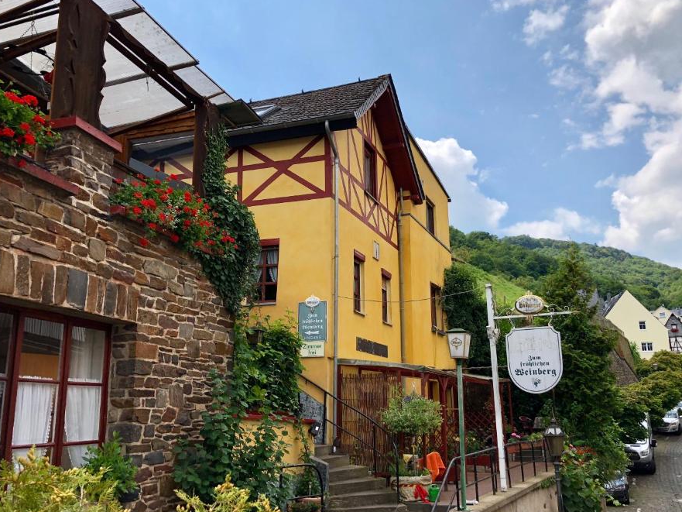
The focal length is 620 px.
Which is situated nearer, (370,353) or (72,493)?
(72,493)

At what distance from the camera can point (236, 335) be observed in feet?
24.8

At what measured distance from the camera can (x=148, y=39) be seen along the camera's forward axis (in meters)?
6.81

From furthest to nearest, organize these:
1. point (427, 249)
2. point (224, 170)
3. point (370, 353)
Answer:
1. point (427, 249)
2. point (370, 353)
3. point (224, 170)

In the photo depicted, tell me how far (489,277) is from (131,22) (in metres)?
50.8

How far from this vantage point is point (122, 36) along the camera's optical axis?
250 inches

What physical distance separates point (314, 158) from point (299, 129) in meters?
0.69

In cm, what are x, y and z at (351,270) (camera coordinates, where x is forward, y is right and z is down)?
(1321, 22, 32)

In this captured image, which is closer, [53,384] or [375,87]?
[53,384]

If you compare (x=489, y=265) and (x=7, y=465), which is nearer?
(x=7, y=465)

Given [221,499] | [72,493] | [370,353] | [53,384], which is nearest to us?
[72,493]

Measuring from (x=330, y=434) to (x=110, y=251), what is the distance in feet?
21.8

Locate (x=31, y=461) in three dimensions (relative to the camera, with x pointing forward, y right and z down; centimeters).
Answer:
(312, -156, 103)

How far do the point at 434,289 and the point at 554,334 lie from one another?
7.45 metres

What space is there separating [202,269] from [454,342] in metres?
3.55

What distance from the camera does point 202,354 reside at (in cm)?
685

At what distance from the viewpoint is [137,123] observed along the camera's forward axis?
866cm

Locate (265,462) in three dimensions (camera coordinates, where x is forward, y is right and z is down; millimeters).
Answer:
(6411, -788, 2149)

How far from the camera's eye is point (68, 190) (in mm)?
5154

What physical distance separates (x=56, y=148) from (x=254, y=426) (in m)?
4.33

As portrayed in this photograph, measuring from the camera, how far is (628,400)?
20761 millimetres

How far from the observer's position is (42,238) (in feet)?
16.0

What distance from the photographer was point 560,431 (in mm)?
10259
